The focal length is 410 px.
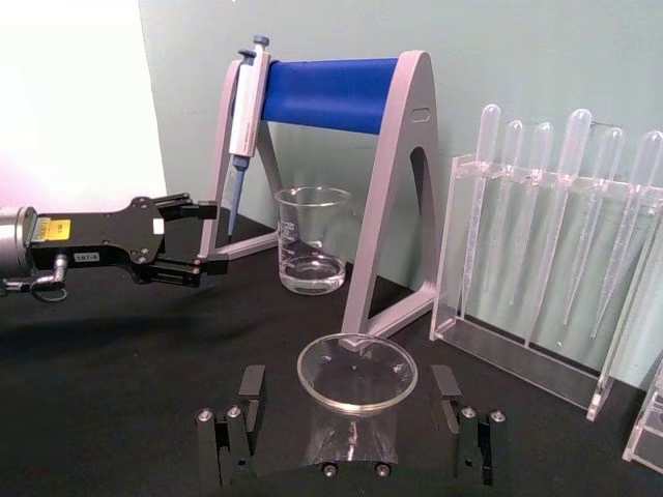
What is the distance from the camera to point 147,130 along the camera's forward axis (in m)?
1.002

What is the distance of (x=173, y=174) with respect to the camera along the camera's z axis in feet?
3.321

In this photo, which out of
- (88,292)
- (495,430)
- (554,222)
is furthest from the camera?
(88,292)

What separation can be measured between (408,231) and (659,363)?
277 millimetres

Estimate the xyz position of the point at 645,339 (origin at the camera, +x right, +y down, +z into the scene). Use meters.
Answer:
(0.274, 0.078, 0.349)

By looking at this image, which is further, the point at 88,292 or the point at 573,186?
the point at 88,292

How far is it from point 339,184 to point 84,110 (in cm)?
68.2

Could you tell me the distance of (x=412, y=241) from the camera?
51.5 cm

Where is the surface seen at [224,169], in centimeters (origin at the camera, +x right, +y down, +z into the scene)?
(-14.1, -10.7, 54.9)

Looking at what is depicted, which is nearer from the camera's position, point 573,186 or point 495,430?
point 495,430

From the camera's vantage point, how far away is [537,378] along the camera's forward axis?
1.208 ft

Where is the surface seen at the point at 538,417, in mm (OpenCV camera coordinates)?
(169, 137, 326)

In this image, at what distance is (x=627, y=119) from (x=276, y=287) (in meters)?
0.399

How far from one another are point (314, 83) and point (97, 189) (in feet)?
2.539

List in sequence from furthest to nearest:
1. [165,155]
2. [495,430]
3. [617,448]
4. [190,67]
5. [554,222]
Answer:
[165,155] > [190,67] > [554,222] > [617,448] > [495,430]

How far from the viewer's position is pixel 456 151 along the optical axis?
17.18 inches

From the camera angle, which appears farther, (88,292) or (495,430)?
(88,292)

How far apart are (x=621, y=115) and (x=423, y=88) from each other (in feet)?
0.516

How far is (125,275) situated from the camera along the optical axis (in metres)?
0.550

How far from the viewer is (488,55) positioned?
0.385m

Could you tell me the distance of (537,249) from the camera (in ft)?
1.273

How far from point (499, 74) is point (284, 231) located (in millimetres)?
284

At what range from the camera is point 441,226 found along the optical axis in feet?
1.464
